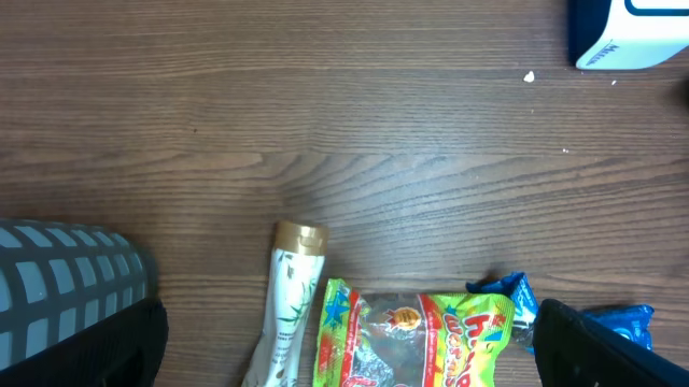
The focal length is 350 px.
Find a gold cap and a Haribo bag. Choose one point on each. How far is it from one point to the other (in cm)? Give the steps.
Gold cap: pixel (299, 237), depth: about 30.2 cm
Haribo bag: pixel (401, 340), depth: about 30.6 cm
Gap in the image plane: about 12.7 cm
Depth gap = 30.6 - 30.2 = 0.4 cm
Total distance = sqrt(gap in the image plane^2 + depth gap^2) = sqrt(12.7^2 + 0.4^2) = 12.7 cm
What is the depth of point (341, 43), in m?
0.36
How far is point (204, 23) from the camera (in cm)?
36.3
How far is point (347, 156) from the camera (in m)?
0.36
